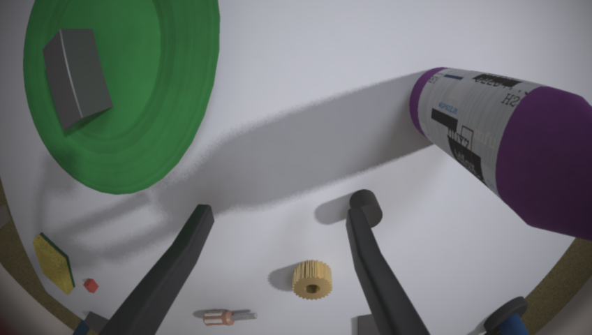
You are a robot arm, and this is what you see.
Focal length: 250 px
**Question:** Let me know the depth of the screwdriver seen at <225, 317>.
1) 35 centimetres 2) 24 centimetres
**Answer:** 2) 24 centimetres

**Question:** What is the depth value of the gear seen at <312, 276>?
1) 9 centimetres 2) 4 centimetres 3) 19 centimetres 4) 2 centimetres
**Answer:** 3) 19 centimetres

**Question:** Give the 3D distance separating the screwdriver seen at <225, 317> and the cap seen at <368, 205>.
1) 10 centimetres 2) 21 centimetres 3) 5 centimetres 4) 46 centimetres
**Answer:** 2) 21 centimetres

**Question:** Distance from camera to the block seen at <76, 76>: does it exceed 5.5 centimetres?
1) Yes 2) No
**Answer:** 1) Yes

**Question:** Please identify which of the bottle seen at <514, 142> and the cap seen at <368, 205> is nearest the camera.
1) the bottle 2) the cap
**Answer:** 1) the bottle

**Question:** Which is farther away in this picture, the point at <196, 107> or the sponge seen at <54, 263>?
1) the point at <196, 107> 2) the sponge seen at <54, 263>
**Answer:** 2) the sponge seen at <54, 263>

